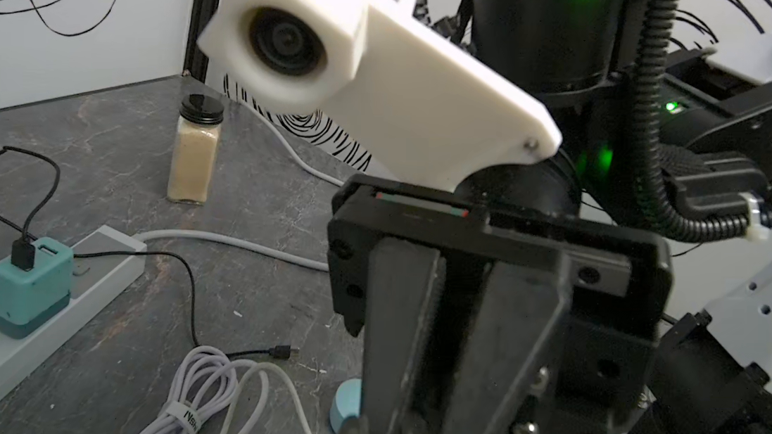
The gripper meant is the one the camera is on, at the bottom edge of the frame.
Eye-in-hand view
How far to the side of the end effector does the teal charger seen at (29, 293) lie in millimetres? 215 millimeters left
Distance from the jaw tips to the teal charger seen at (29, 293) along the approach axis in millimetres? 161 millimeters
